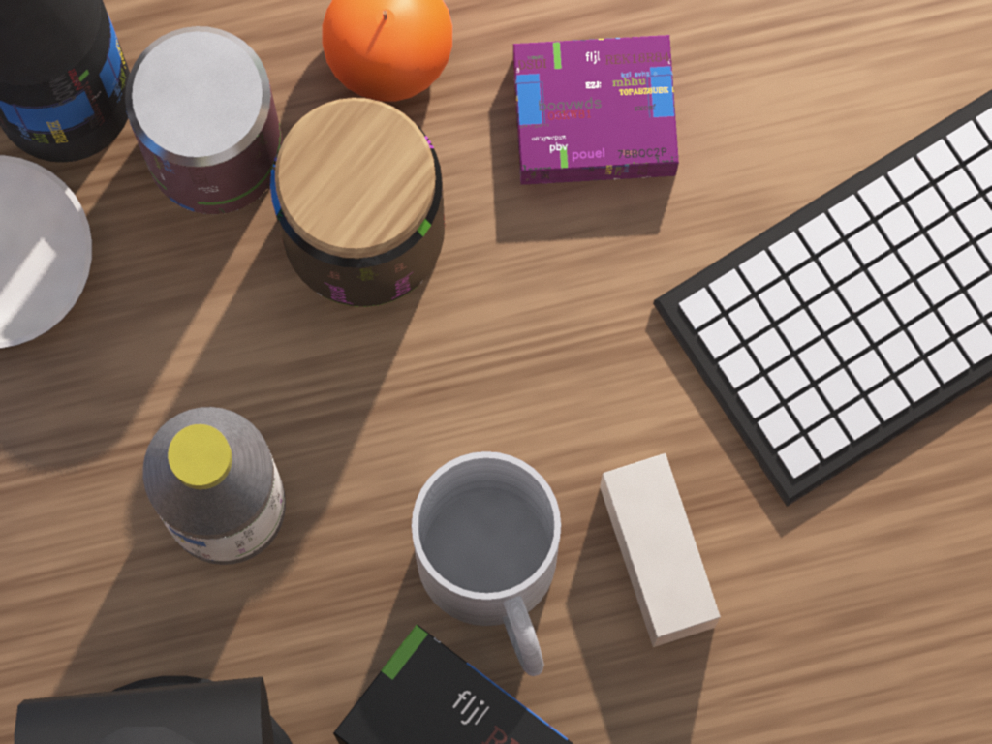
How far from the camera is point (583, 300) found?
1.77 metres

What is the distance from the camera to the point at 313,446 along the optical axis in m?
1.75

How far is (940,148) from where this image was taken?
69.66 inches

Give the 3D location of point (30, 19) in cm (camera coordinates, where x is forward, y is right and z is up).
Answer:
(157.9, -22.2, 16.8)

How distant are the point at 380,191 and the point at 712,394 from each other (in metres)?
0.23

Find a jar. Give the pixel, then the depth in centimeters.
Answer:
[358, 201], 165.8 centimeters

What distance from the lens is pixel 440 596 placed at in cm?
168.2

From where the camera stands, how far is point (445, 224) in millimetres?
1779

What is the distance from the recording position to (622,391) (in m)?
1.76

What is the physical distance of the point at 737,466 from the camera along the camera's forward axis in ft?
5.75

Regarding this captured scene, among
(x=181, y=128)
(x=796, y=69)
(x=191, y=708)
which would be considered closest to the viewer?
(x=191, y=708)

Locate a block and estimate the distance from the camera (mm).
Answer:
(659, 550), 1699 mm

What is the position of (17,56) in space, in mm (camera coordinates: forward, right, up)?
(1597, -231, 152)

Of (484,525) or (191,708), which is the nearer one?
(191,708)

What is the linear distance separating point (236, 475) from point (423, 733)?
16.5cm

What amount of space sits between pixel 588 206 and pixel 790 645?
0.26 metres

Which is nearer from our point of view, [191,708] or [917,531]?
[191,708]

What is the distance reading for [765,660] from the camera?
1734 millimetres

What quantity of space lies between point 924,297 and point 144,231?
41.9cm
